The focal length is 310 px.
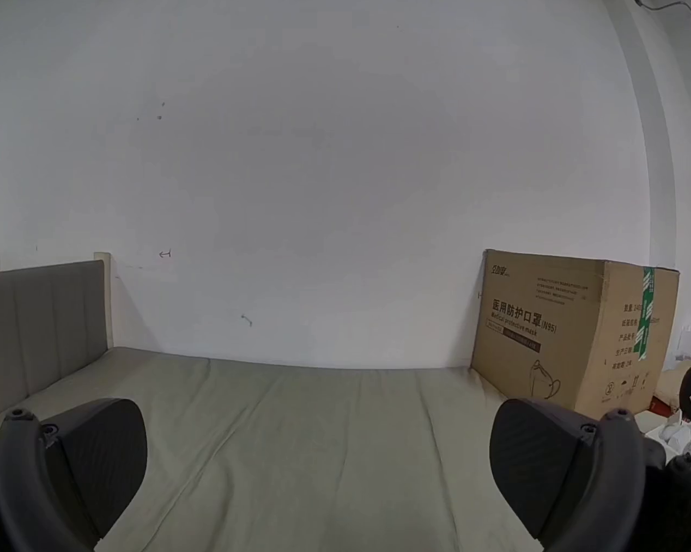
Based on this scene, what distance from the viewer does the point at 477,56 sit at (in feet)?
3.593

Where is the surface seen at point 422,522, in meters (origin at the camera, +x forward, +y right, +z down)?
(0.428, 0.144, 0.436)

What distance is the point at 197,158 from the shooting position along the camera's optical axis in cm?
101.0

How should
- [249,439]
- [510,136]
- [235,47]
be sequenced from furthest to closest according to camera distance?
[510,136], [235,47], [249,439]

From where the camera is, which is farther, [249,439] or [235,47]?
[235,47]

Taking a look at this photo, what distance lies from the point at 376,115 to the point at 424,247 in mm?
540

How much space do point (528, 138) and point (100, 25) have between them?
2.135 meters

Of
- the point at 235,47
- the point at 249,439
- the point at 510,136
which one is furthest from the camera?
the point at 510,136

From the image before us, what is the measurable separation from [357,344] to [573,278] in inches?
30.67

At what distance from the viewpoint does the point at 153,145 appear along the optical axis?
975 millimetres

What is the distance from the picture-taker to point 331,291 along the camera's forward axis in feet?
3.726

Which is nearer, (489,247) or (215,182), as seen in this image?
(215,182)

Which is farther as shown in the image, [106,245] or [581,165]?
[581,165]

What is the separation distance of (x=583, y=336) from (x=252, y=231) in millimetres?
1101

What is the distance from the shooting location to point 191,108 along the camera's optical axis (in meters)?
0.979

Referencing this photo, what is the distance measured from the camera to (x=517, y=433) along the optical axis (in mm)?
74

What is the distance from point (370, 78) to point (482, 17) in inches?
29.70

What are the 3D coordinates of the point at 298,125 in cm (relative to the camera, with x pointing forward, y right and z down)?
(104.9, -16.8, -55.8)

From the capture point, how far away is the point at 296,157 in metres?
1.063

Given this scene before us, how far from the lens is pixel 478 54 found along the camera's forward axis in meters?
1.094

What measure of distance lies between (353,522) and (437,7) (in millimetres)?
1831

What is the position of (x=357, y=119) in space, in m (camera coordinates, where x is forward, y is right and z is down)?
(1.075, 0.053, -0.590)

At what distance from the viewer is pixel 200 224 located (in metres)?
1.042
